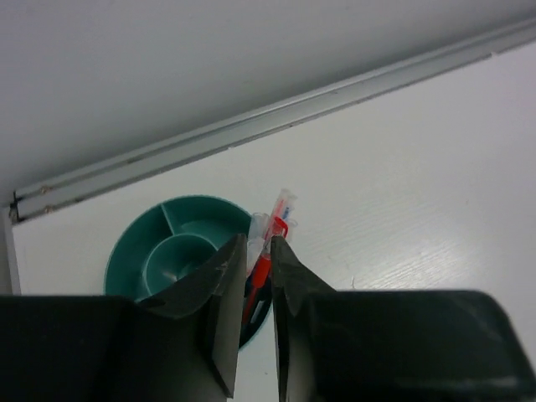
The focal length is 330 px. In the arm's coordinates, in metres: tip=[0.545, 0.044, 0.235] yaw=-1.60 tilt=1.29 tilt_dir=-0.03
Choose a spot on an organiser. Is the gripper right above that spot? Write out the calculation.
Organiser: at (167, 251)
Spot straight below the gripper: (264, 288)
Offset right in the image ≈ -0.084 m
Offset up in the image ≈ 0.032 m
Image right, in the arm's axes = (cos(yaw), sin(yaw)) = (cos(-1.60), sin(-1.60)) = (-0.029, -1.000)
Image up, in the arm's axes = (-sin(yaw), cos(yaw)) = (1.000, -0.029)
Move = offset right × image right + offset up × image up = -0.084 × (-0.029, -1.000) + 0.032 × (1.000, -0.029) = (0.034, 0.083) m
Goal = tip + move = (0.545, 0.044) + (0.034, 0.083) = (0.579, 0.127) m
Distance to move = √(0.034² + 0.083²) = 0.090 m
Lined up (within 0.02 m)? 0.090 ≥ 0.02, so no
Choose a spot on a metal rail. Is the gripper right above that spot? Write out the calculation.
Metal rail: at (276, 121)
Spot straight below the gripper: (264, 288)
Offset right in the image ≈ 0.014 m
Offset up in the image ≈ 0.246 m
Image right, in the arm's axes = (cos(yaw), sin(yaw)) = (cos(-1.60), sin(-1.60)) = (-0.029, -1.000)
Image up, in the arm's axes = (-sin(yaw), cos(yaw)) = (1.000, -0.029)
Move = offset right × image right + offset up × image up = 0.014 × (-0.029, -1.000) + 0.246 × (1.000, -0.029) = (0.246, -0.021) m
Goal = tip + move = (0.545, 0.044) + (0.246, -0.021) = (0.791, 0.023) m
Distance to move = √(0.246² + (-0.021)²) = 0.247 m
Lined up (within 0.02 m)? 0.247 ≥ 0.02, so no
